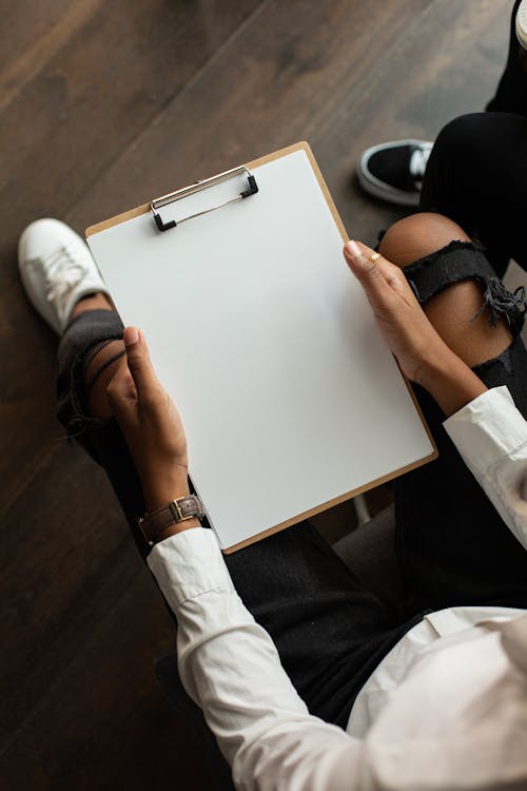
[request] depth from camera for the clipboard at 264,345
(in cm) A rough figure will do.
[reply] Around 98 cm.
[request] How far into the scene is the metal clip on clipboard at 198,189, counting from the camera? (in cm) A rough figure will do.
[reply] Around 97 cm.
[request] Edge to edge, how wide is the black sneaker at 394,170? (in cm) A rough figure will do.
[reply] Around 9 cm.
